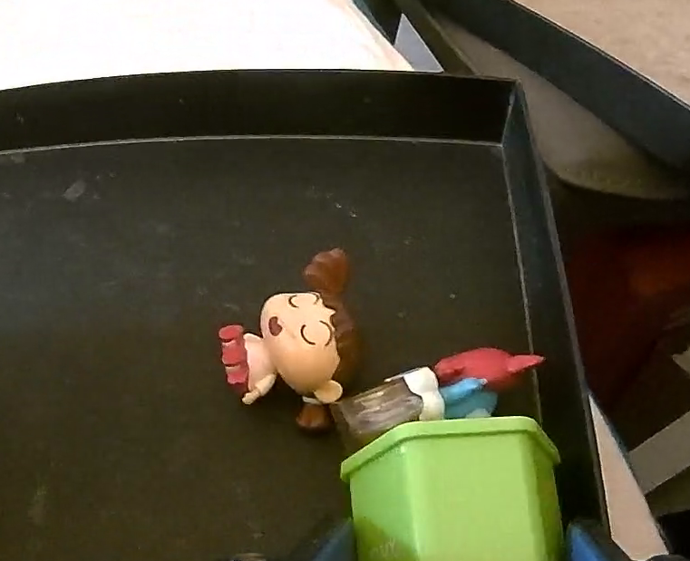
camera to the spot at pixel (607, 479) distance pls
Answer in centimeters. Use a full sentence.

The spot at pixel (607, 479) lies at roughly 18.6 cm from the camera.

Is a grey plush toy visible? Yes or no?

no

At which pixel can you see a brown-haired doll, and how far away, in centimeters?

(296, 351), 18.6 cm

Compare the spot at pixel (504, 309) with the spot at pixel (289, 137): which one is closer to the camera? Use a full sentence.

Comparing the spot at pixel (504, 309) and the spot at pixel (289, 137), the smaller distance from the camera belongs to the spot at pixel (504, 309).

